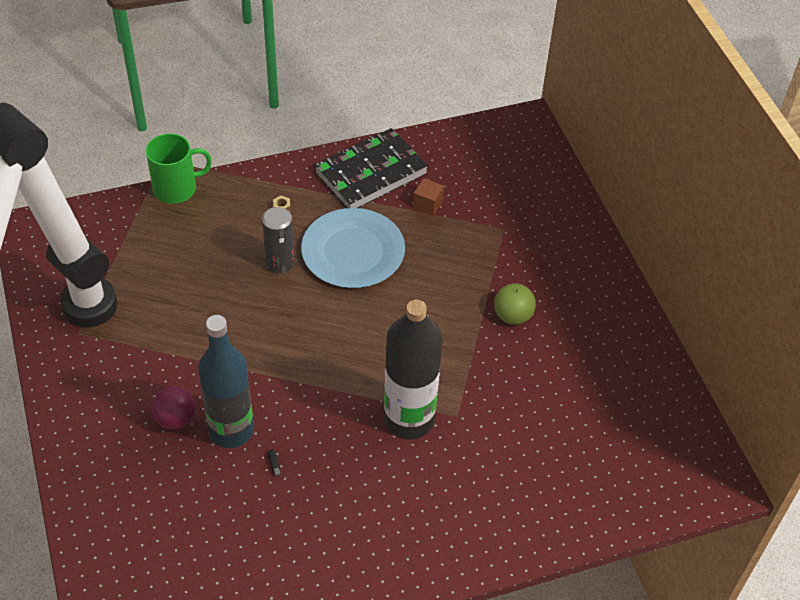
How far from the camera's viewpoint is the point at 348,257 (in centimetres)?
236.9

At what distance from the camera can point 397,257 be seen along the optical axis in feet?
7.744

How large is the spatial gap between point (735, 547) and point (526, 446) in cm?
45.0

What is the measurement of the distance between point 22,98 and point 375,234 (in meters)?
1.666

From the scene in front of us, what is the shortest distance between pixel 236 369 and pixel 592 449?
2.037 ft

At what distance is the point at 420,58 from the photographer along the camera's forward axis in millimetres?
3783

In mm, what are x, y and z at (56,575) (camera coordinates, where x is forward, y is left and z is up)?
(1966, 535, -429)

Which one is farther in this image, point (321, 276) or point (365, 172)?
point (365, 172)

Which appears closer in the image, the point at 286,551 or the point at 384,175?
the point at 286,551

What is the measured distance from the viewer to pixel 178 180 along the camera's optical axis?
2.397 meters

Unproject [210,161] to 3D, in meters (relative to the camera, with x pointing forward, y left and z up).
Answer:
(2.435, 0.365, 0.267)

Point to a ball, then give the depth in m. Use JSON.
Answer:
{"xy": [173, 407], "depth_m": 2.082}

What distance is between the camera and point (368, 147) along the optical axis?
252.0cm

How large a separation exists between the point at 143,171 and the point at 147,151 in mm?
1111

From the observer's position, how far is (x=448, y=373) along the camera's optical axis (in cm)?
222.0

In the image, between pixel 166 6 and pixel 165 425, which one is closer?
pixel 165 425

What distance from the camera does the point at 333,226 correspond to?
2408mm

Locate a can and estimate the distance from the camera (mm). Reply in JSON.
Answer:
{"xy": [278, 240], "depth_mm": 2265}

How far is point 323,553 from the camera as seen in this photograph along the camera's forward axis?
6.570 ft
